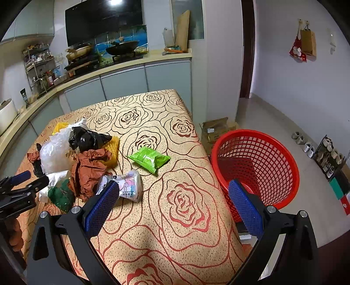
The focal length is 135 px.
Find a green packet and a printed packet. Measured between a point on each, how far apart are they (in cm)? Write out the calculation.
Green packet: at (150, 159), depth ≈ 21.7 cm
Printed packet: at (129, 186), depth ≈ 17.3 cm
Offset in the image plane ≈ 4.1 cm
Depth offset = 21.7 - 17.3 = 4.4 cm
Straight-line distance = √(offset in the image plane² + depth offset²) = √(4.1² + 4.4²) = 6.0 cm
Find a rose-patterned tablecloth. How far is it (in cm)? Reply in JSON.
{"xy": [186, 197], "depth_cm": 18.6}
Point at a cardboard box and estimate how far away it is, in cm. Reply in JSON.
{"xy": [216, 129], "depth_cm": 104.8}
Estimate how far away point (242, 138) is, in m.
0.306
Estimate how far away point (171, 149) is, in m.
0.263
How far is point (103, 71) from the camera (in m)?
0.825
